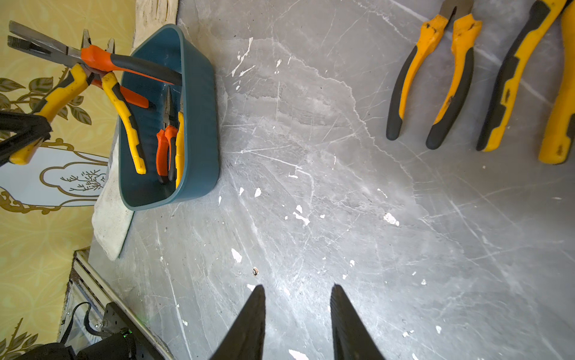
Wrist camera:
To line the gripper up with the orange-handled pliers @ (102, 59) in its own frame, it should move 214mm to the left and 100mm up.
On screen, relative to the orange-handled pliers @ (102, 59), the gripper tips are lower.
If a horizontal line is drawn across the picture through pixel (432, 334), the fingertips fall above it.
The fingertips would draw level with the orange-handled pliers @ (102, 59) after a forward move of 193mm.
